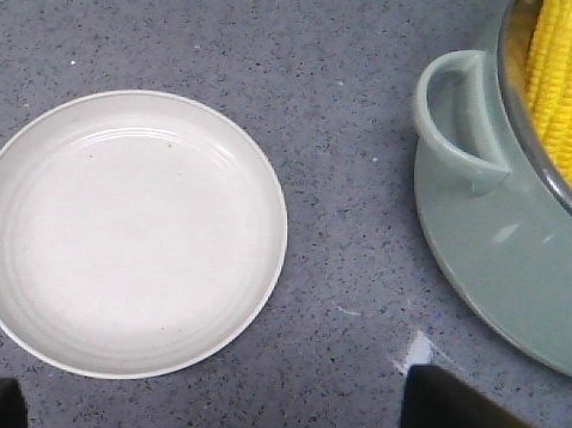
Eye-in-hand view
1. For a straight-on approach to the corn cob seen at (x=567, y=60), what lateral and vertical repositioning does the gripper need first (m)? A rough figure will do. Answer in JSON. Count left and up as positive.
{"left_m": -0.17, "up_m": 0.06}
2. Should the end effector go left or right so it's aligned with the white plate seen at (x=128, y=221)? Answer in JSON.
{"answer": "left"}
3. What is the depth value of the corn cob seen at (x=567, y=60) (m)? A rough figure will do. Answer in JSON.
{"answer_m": 0.29}
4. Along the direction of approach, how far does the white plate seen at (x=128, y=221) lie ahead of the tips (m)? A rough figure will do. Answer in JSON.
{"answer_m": 0.27}
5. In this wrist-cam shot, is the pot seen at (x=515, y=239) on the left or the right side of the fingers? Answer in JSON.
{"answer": "right"}
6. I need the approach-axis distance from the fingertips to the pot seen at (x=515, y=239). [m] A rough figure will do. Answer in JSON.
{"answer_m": 0.17}
